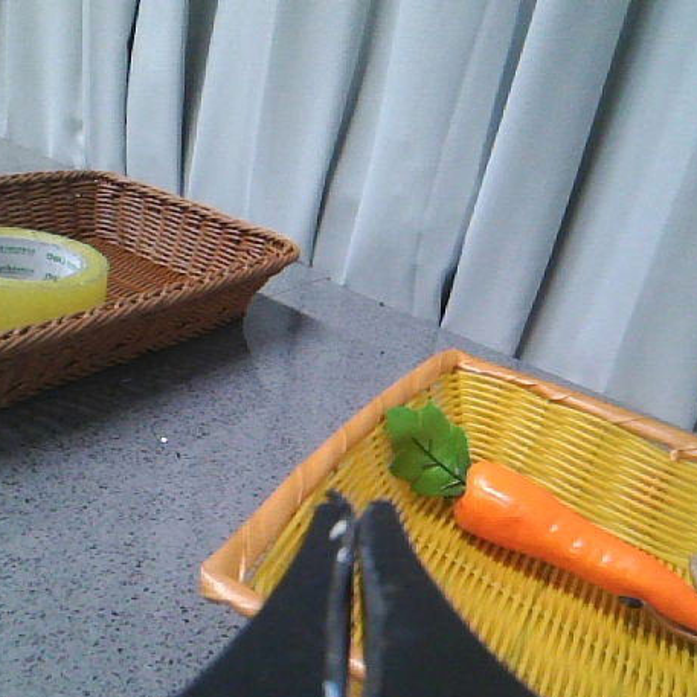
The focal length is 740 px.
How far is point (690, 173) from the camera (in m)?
0.576
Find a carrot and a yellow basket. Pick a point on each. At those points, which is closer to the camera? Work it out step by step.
Carrot: at (501, 507), depth ≈ 39.0 cm
Yellow basket: at (667, 488), depth ≈ 43.8 cm
Depths: 39.0 < 43.8
Answer: carrot
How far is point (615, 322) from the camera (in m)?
0.641
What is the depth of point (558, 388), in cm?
47.2
